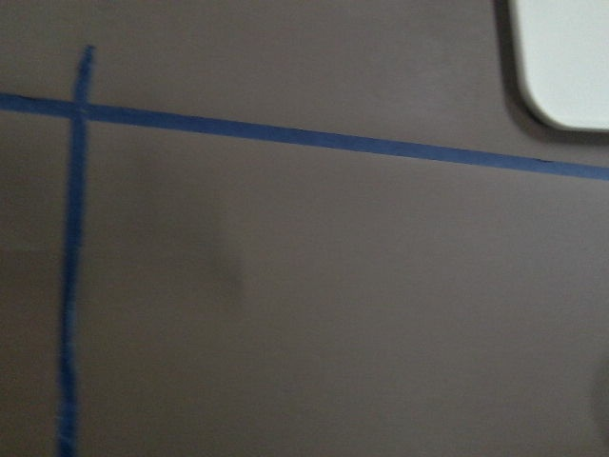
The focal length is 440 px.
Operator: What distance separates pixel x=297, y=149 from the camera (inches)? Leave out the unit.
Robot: 10.9
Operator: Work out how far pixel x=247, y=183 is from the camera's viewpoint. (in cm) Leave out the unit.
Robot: 27.0
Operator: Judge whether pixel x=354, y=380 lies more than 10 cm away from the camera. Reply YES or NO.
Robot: YES.
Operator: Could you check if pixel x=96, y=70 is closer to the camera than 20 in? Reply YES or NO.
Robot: YES.
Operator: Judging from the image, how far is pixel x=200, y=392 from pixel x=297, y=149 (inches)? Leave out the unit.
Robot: 6.1
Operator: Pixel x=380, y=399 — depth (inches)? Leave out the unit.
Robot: 10.6
